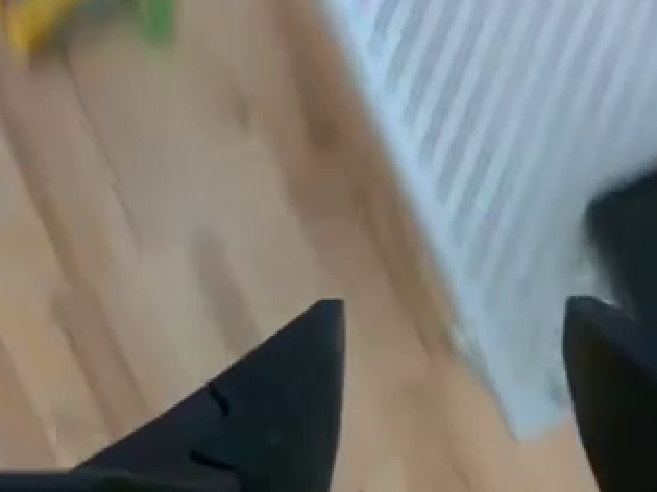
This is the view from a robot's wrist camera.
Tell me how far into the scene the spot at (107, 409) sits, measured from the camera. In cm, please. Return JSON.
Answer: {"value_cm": 40.0}
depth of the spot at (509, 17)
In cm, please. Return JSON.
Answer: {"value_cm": 25.2}
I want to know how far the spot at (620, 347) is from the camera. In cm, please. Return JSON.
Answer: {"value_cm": 8.4}
